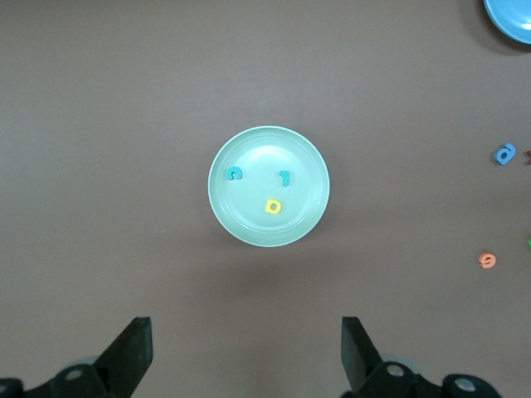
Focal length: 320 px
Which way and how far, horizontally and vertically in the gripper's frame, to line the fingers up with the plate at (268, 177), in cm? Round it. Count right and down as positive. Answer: (1, -7)
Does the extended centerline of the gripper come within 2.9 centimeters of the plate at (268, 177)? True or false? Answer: false
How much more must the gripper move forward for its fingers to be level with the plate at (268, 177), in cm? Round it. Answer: 38
